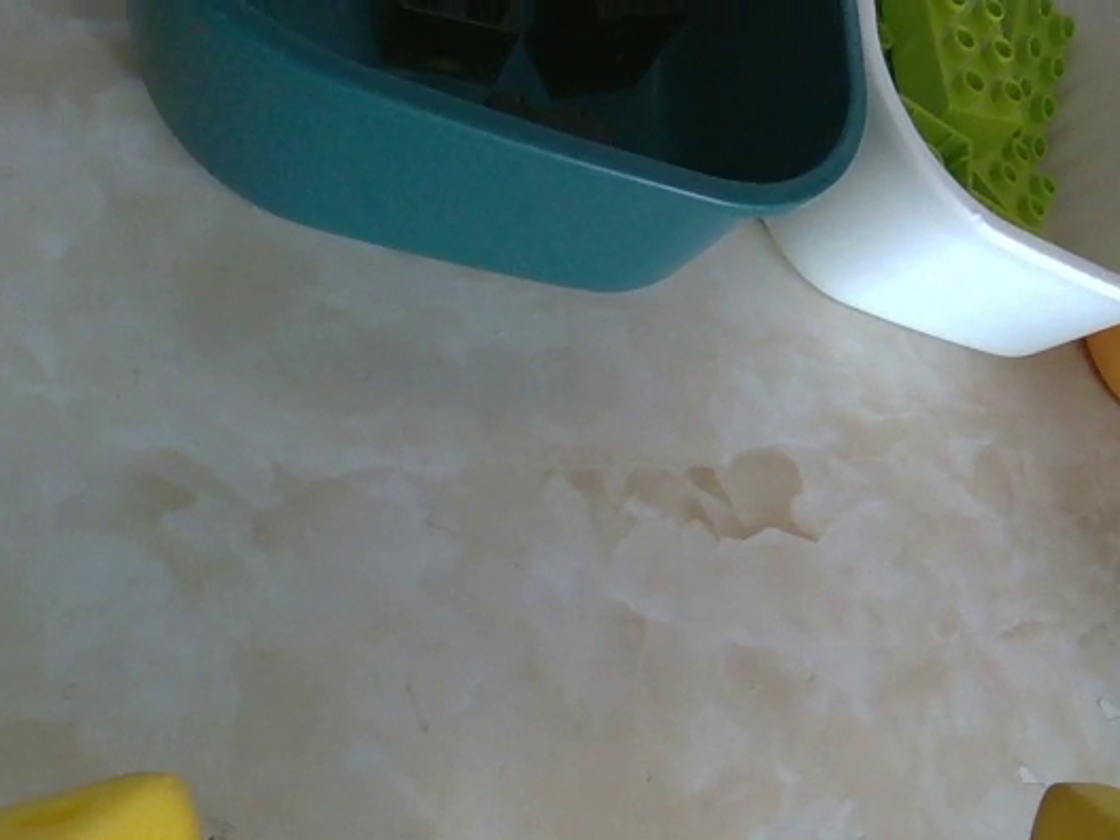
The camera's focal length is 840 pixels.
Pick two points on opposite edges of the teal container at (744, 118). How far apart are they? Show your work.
Actual span ≈ 14.7 cm
Opposite edges: (183, 145), (857, 145)
Apparent span = 857 - 183 = 674 px
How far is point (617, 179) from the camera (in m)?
0.157
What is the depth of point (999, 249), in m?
0.219
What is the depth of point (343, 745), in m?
0.170
